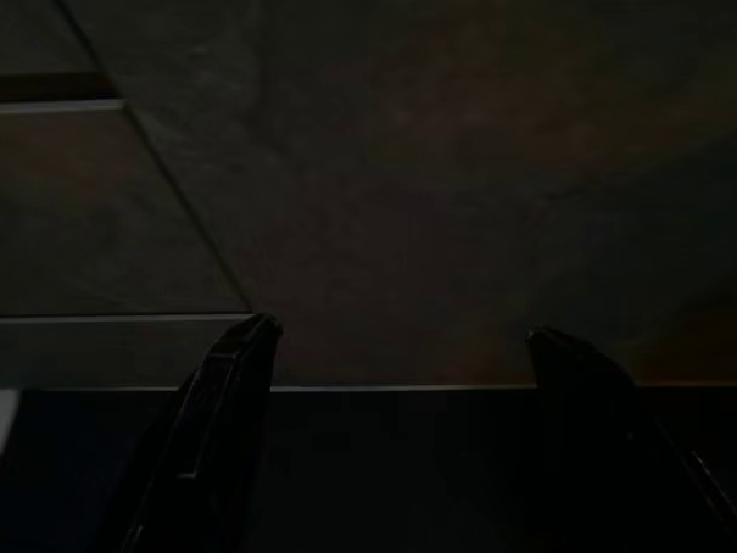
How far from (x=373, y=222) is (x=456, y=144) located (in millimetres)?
91

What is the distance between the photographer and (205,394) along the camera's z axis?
7.6 centimetres

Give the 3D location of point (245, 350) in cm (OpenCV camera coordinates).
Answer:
(-2.1, 1.3, 8.6)

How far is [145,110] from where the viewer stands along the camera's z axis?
270 millimetres

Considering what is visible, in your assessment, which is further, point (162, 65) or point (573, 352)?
point (162, 65)

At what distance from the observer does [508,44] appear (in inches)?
8.73

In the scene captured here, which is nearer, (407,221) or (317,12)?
(317,12)

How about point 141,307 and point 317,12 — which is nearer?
point 317,12

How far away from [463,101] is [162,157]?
0.183 m

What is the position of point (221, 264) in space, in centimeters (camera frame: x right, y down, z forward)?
(-12.1, -1.0, 40.9)

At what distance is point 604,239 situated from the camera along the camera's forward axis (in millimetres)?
347

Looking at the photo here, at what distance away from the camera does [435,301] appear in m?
0.444

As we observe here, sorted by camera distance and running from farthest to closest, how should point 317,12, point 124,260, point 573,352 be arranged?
point 124,260, point 317,12, point 573,352

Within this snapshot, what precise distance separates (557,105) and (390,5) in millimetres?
100

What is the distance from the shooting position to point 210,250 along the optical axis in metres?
0.390

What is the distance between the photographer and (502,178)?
29.8 cm

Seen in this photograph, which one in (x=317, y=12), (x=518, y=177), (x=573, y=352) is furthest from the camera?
(x=518, y=177)

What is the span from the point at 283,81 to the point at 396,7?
6.8 cm

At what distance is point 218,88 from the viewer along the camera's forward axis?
25.3cm

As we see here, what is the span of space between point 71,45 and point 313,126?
12.1 cm

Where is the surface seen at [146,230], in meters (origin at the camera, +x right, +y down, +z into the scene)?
(-0.166, -0.034, 0.372)

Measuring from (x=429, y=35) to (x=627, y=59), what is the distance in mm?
92

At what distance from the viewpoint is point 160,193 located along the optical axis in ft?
1.095
